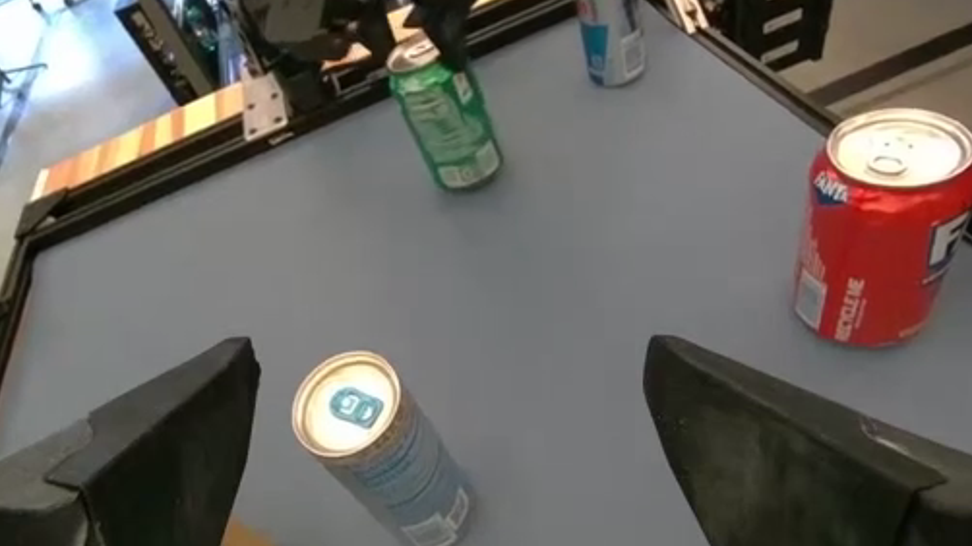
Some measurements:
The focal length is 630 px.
Which direction and how far sideways to align the fingertips with the red can at (897, 175) (centimetres)?
right: 21.3 cm
What forward distance along the tool axis separates the fingertips from the green can at (436, 91) (centimetres)?
39.9 cm
Along the approach axis only, how far from the fingertips to the red can at (897, 175) (centimetres)?
17.5 cm
